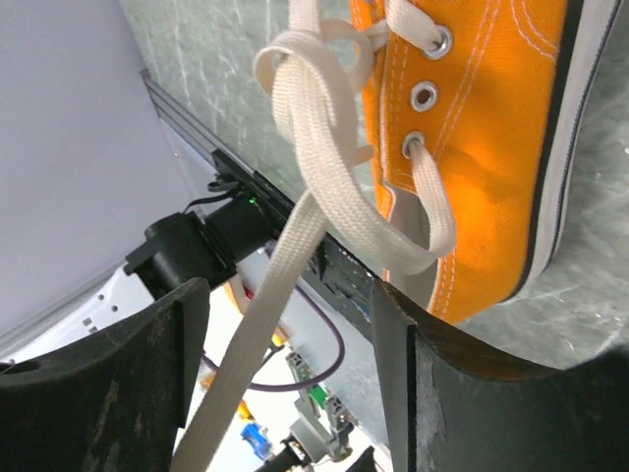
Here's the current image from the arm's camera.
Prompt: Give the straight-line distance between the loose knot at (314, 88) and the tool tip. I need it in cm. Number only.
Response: 7

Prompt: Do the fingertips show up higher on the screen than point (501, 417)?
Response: yes

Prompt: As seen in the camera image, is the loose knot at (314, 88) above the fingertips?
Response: yes

